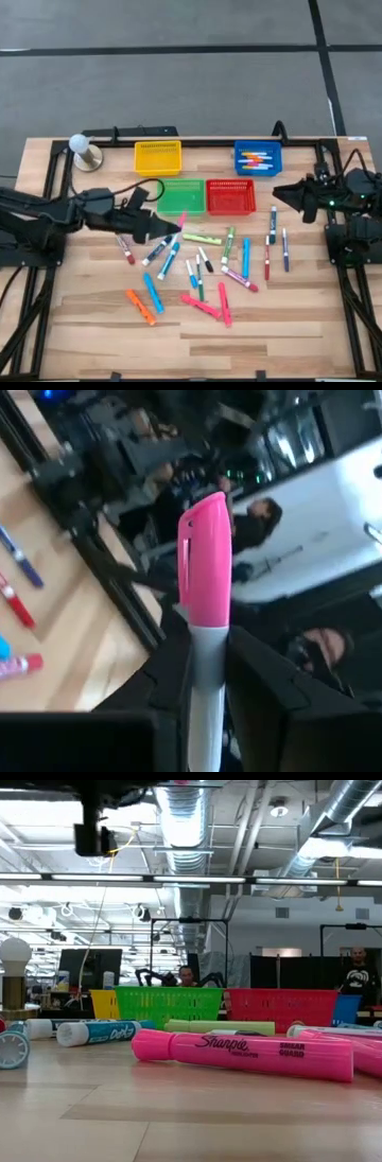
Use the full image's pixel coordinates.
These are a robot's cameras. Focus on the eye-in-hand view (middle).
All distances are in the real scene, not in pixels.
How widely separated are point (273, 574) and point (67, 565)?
14.280 feet

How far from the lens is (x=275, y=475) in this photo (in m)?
4.580

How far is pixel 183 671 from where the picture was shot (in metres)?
0.073

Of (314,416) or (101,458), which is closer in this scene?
(101,458)

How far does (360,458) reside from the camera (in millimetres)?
4302

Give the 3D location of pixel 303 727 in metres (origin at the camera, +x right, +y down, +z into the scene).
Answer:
(0.018, 0.023, 0.054)

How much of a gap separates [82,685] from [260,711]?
1.490 ft

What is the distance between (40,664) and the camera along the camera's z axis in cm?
40.1

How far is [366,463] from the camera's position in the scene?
167.98 inches

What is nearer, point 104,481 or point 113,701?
point 113,701

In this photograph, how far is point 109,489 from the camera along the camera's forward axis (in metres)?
0.547

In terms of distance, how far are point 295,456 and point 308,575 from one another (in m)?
1.547

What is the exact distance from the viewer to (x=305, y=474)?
447.4cm

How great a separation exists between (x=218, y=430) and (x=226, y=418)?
0.041 feet

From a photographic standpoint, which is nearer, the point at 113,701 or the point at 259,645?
the point at 113,701

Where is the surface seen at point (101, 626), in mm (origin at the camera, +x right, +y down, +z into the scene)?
(-155, 78, 587)

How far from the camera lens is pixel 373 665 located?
2.322 metres
